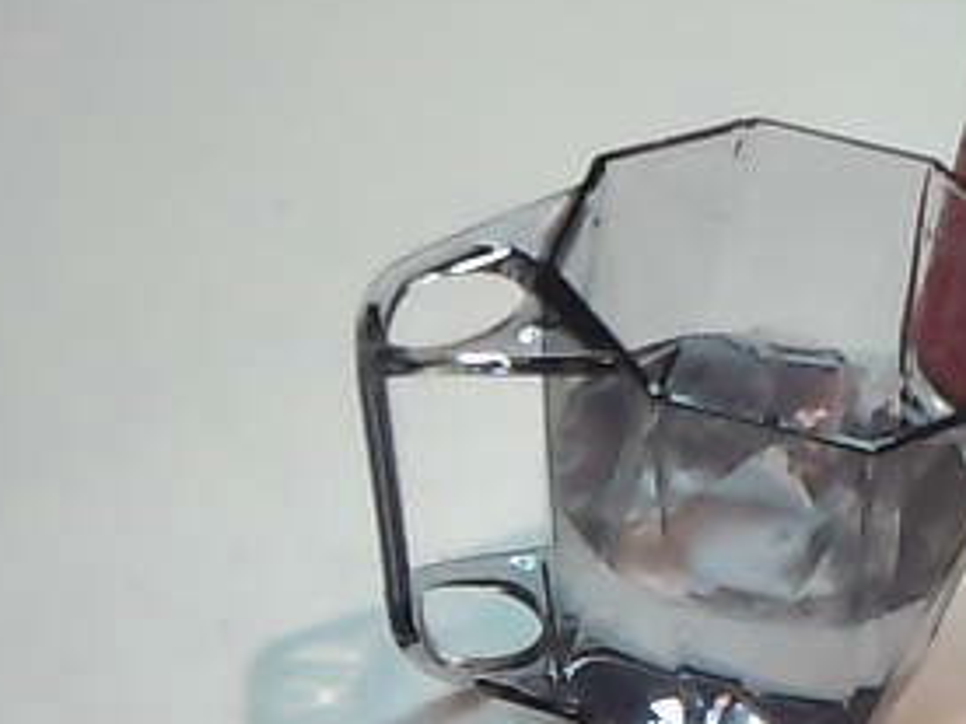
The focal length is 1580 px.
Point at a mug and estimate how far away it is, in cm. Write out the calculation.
Position in the image: (782, 327)
Edge pixels: (536, 708), (806, 131)
Size in pixels = sqrt((806 - 536)**2 + (708 - 131)**2) = 637 px
Real size ~ 11.2 cm
Distance from the camera = focal length * real size / size in pixels = 1580 * 11.2 / 637 = 27.8 cm
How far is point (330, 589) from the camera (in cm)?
31.4
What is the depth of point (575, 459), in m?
0.243
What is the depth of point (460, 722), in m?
0.295
